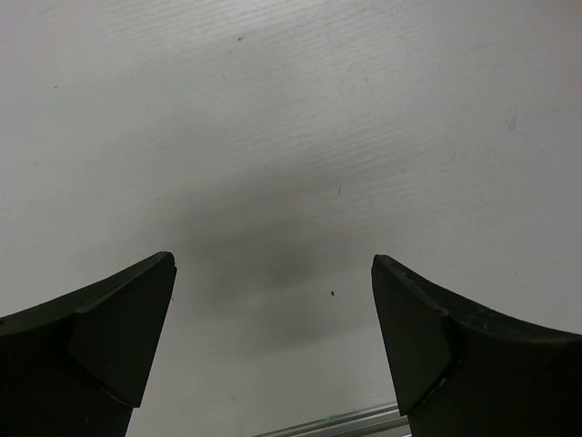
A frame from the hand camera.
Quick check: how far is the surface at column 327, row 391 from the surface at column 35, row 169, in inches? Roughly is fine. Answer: 10 in
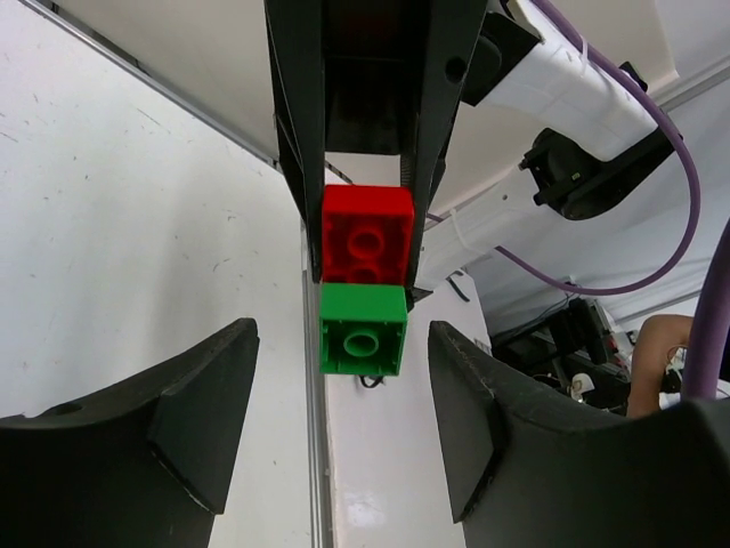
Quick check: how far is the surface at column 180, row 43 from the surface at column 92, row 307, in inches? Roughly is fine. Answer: 17 in
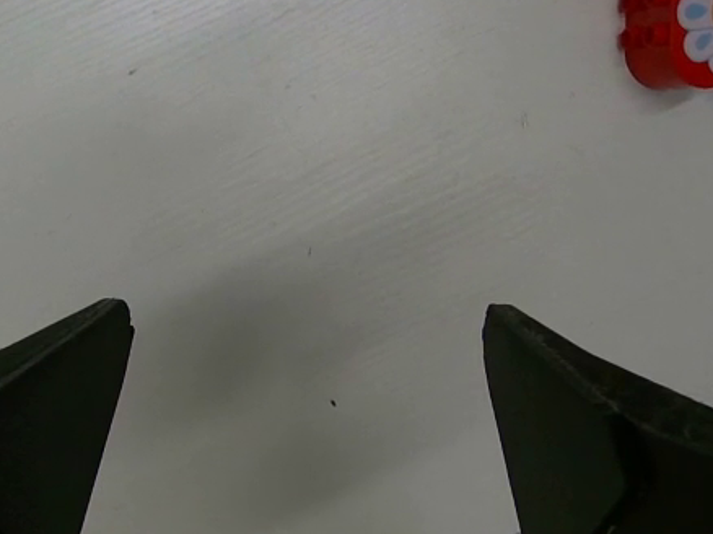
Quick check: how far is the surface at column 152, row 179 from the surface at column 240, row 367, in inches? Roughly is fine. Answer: 4 in
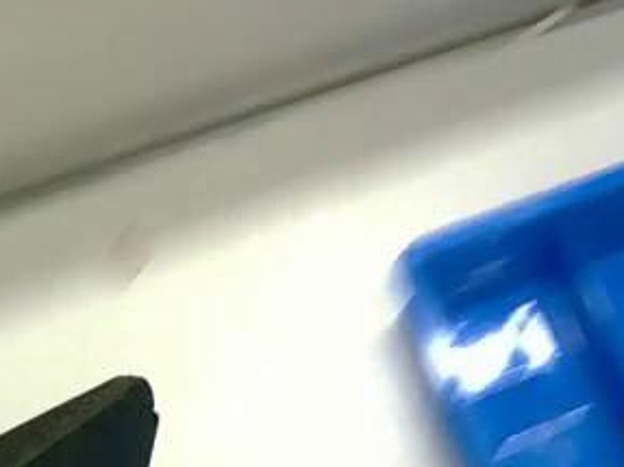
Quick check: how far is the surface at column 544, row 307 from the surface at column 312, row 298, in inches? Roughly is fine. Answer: 5 in
